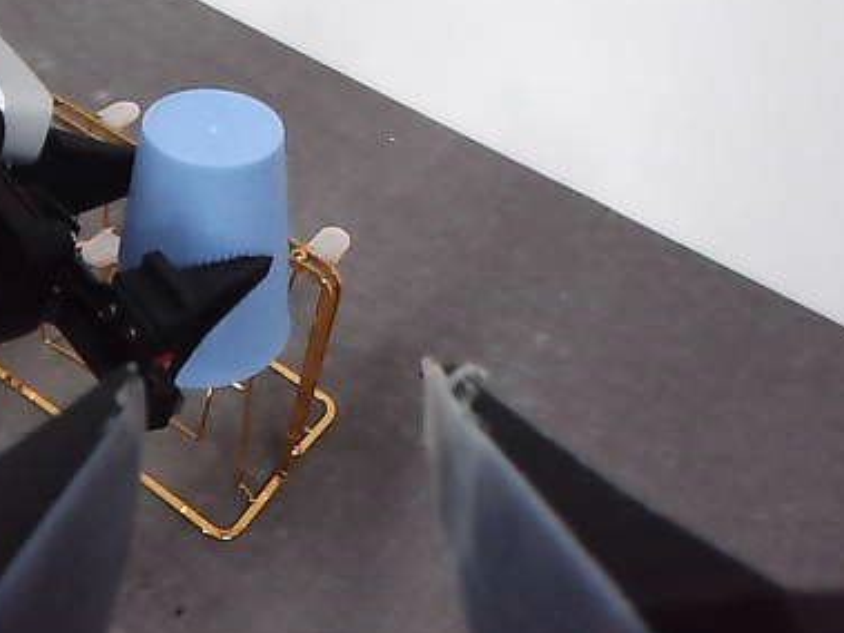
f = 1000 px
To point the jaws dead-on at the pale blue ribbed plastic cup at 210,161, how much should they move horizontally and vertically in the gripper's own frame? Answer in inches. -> left: 1.3, then down: 1.7
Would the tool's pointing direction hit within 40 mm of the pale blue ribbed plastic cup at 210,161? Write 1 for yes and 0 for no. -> 0
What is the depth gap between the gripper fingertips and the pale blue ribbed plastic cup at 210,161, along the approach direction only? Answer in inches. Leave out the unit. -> 8.5
